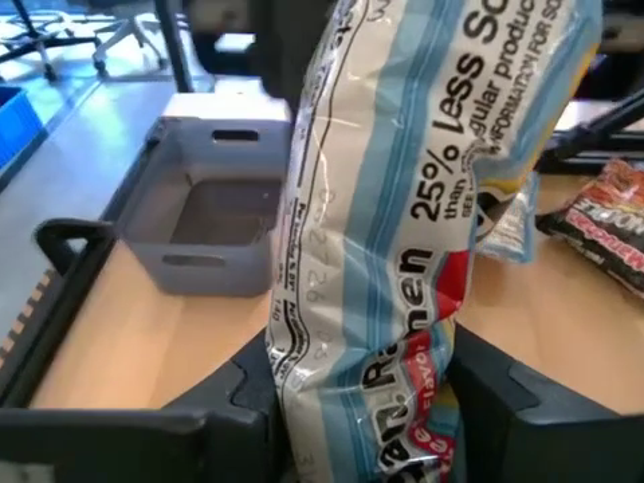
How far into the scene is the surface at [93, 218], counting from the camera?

175.9 cm

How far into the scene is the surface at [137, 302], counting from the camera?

42.4 cm

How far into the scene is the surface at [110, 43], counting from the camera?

274.8 cm

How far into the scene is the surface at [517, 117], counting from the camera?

6.1 cm

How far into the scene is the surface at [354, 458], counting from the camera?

6.4 cm

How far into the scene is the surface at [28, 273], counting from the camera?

155.9 cm

